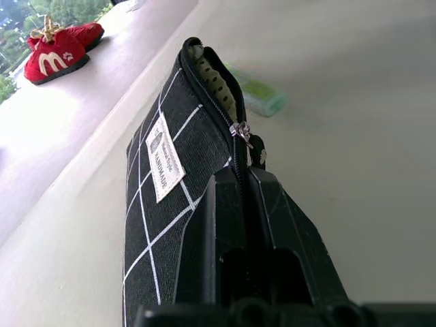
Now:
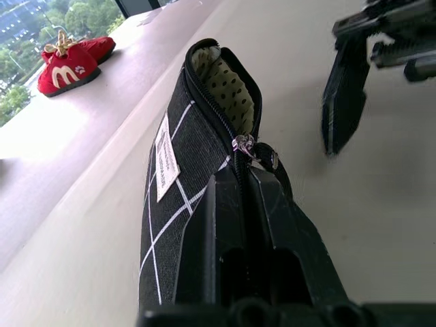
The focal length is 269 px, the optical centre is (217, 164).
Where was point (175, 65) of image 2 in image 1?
[165, 50]
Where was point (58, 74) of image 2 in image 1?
[45, 61]
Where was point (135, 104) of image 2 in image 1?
[126, 89]
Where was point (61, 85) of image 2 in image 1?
[49, 72]
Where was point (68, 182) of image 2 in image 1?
[60, 166]
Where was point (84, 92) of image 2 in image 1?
[73, 79]
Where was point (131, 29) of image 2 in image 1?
[120, 15]
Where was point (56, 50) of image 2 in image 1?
[43, 35]
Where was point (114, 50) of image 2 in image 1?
[103, 37]
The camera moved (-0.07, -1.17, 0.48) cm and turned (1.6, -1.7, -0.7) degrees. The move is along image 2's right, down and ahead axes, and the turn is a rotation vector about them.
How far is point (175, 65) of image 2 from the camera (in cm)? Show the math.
Match in image 1: (165, 50)
Lens distortion: small
Corrected for the turn = (165, 50) rotated by (-1.6, 1.7, 0.7) degrees = (175, 59)
Parallax in y = 59 - 65 = -6 px, too small to triangulate
Estimated depth ≈ 40.6 cm
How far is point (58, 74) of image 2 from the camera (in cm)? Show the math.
Match in image 1: (45, 61)
Lens distortion: small
Corrected for the turn = (45, 61) rotated by (-1.6, 1.7, 0.7) degrees = (59, 69)
Parallax in y = 69 - 74 = -5 px, too small to triangulate
Estimated depth ≈ 49.8 cm
